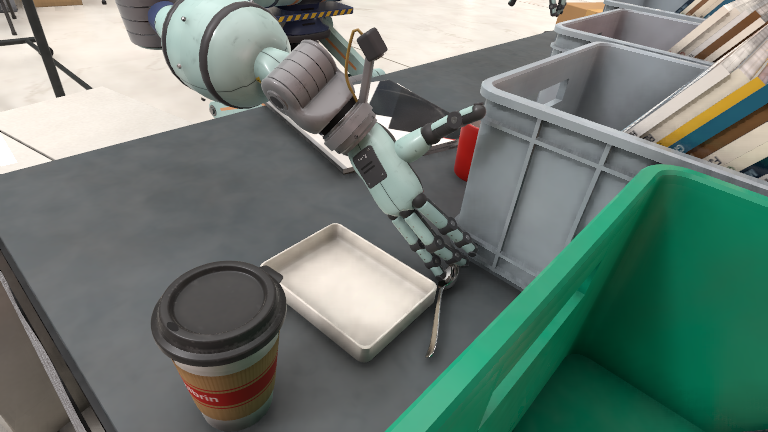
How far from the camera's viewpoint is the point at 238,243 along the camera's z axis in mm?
539

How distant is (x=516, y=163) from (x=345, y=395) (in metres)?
0.277

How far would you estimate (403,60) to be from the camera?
3.127 meters

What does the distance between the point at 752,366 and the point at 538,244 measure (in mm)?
195

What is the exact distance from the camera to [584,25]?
80.2 centimetres

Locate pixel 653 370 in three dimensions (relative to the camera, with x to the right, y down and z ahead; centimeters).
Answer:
(24.2, 13.8, 39.4)

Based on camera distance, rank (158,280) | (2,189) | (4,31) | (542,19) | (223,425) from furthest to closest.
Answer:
(542,19), (4,31), (2,189), (158,280), (223,425)

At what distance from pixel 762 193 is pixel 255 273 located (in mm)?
370

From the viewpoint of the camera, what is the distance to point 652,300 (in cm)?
37.1

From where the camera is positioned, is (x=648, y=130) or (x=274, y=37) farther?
(x=274, y=37)

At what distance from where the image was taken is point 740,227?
0.308 meters

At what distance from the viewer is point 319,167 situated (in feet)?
2.316

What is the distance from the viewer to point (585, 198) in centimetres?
40.7

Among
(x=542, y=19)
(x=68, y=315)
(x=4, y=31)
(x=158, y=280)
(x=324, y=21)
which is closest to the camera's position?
(x=68, y=315)

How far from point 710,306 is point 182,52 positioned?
545mm

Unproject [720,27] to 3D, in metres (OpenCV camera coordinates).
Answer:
(0.452, -0.253, 0.592)

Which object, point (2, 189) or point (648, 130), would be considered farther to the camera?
point (2, 189)

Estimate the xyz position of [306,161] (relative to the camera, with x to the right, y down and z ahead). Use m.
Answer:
(-0.126, -0.089, 0.718)

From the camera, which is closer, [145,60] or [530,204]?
[530,204]

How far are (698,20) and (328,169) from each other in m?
0.843

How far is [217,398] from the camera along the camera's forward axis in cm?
31.3

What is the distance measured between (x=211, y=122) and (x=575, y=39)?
64.1cm

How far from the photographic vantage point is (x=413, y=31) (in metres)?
3.867
